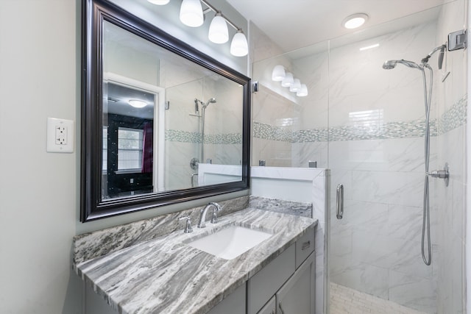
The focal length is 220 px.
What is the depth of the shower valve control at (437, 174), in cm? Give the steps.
Endpoints: (446, 162), (446, 186)
Real size ≈ 15.7 cm
Size in pixels = 186 - 162 = 24 px
Distance from the camera = focal length · real size / size in pixels = 220 · 15.7 / 24 = 143.9 cm
